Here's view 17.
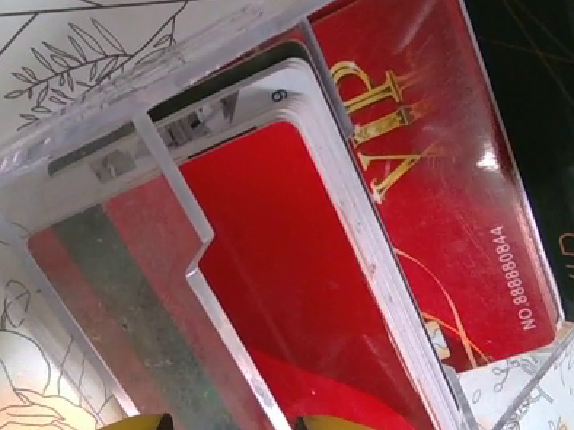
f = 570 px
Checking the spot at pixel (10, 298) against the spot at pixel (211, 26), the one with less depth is the spot at pixel (10, 298).
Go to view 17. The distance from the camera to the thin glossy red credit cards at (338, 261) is four inches.
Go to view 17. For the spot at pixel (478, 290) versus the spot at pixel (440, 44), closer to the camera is the spot at pixel (440, 44).
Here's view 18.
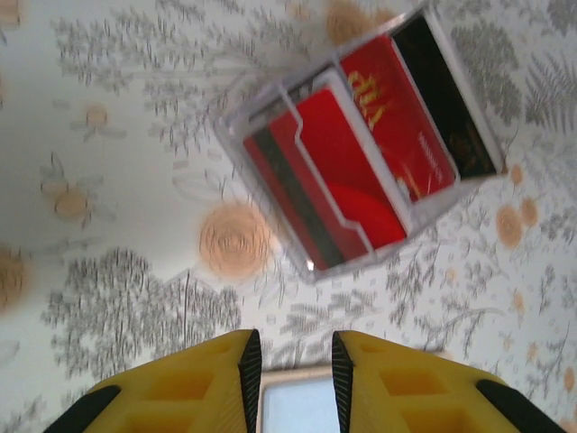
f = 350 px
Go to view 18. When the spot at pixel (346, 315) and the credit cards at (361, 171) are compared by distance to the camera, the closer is the credit cards at (361, 171).
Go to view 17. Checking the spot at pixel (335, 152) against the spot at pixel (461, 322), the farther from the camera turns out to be the spot at pixel (461, 322).
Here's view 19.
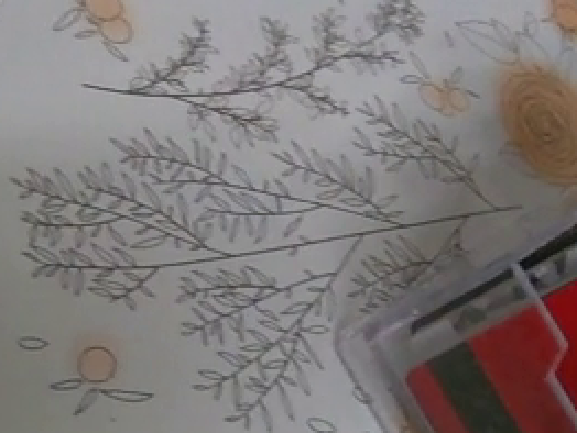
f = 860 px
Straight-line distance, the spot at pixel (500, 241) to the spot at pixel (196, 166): four inches.
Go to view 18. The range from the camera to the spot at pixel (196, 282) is seven inches.
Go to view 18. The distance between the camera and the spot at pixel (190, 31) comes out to seven inches.
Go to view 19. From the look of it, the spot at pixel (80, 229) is eight inches from the camera.
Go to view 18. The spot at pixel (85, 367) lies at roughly six inches from the camera.
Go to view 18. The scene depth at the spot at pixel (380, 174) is seven inches.
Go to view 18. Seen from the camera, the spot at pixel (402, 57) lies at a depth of seven inches.
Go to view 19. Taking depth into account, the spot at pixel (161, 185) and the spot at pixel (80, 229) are one inch apart.
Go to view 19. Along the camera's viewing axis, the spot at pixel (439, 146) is ten inches out.
